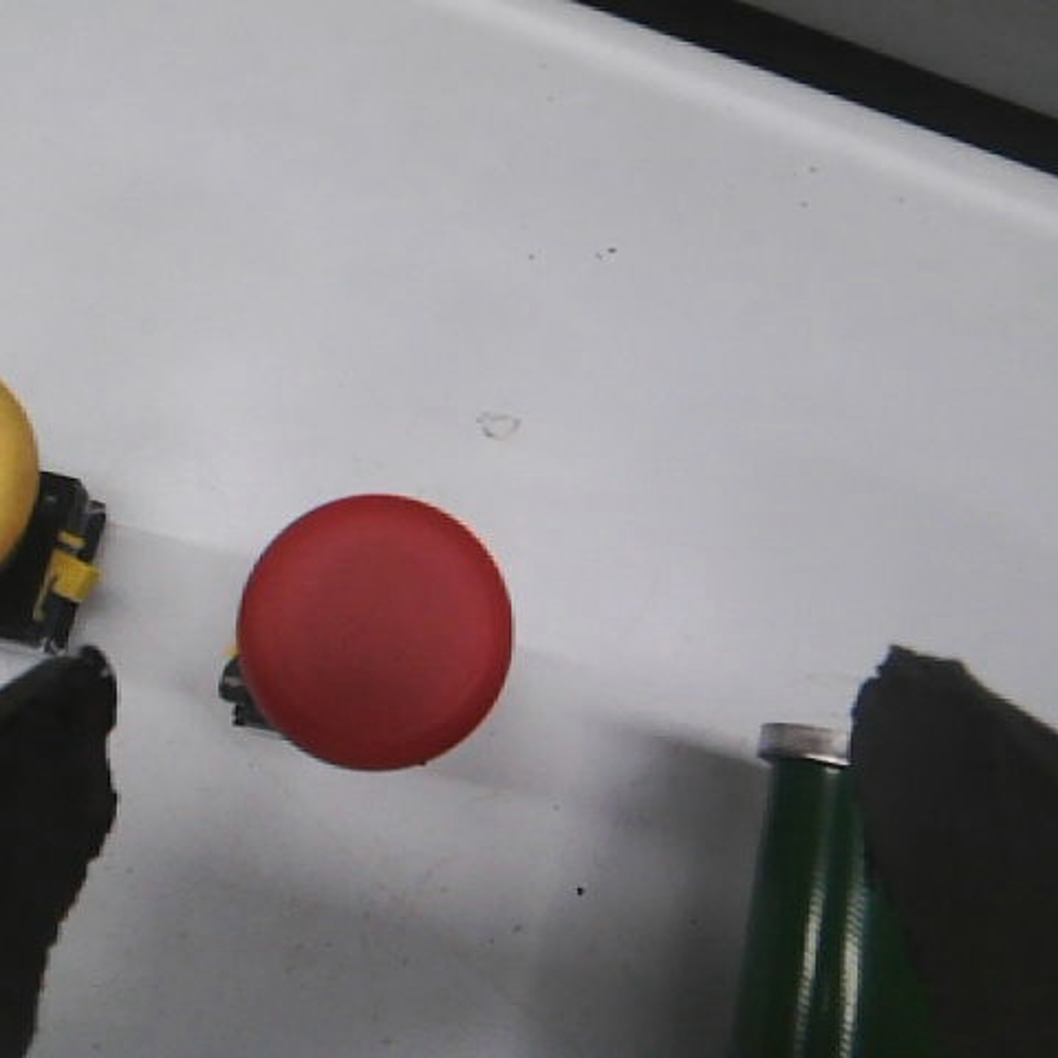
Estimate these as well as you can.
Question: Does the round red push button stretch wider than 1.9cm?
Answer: yes

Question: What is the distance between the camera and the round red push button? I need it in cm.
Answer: 14.9

